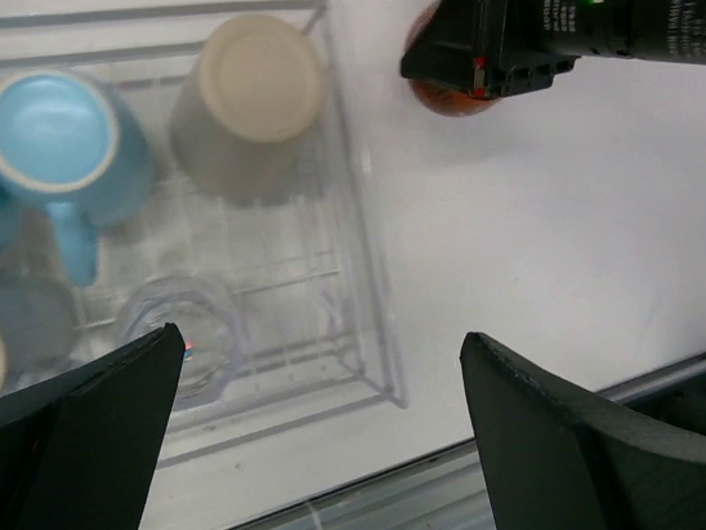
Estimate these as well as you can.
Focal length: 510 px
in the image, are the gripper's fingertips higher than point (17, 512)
Yes.
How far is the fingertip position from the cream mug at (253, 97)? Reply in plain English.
The straight-line distance between the gripper tips and the cream mug at (253, 97) is 13.7 cm.
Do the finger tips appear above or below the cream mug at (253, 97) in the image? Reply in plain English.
In the image, the finger tips are below the cream mug at (253, 97).
